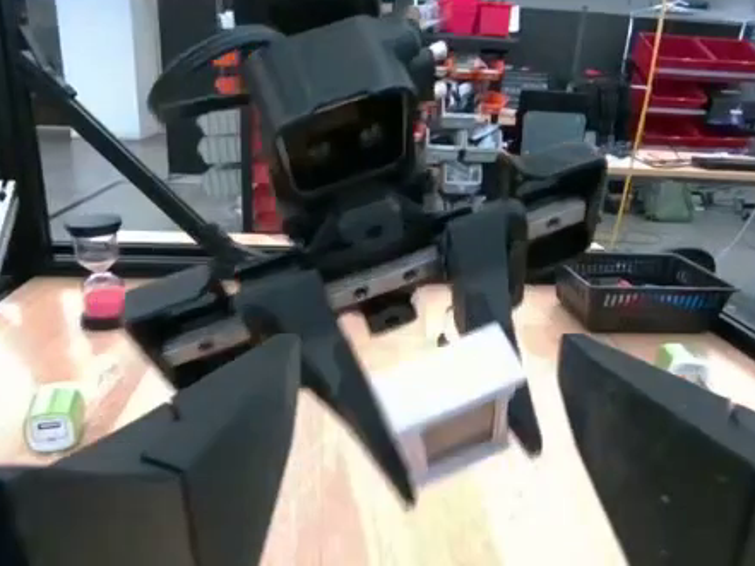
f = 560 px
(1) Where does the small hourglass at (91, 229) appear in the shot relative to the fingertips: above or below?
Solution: above
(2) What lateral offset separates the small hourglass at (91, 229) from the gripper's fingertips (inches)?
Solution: left 10.0in
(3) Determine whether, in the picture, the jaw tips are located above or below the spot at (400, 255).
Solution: below
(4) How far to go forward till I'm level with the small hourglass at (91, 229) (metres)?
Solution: 0.356m
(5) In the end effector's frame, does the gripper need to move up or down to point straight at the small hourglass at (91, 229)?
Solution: down
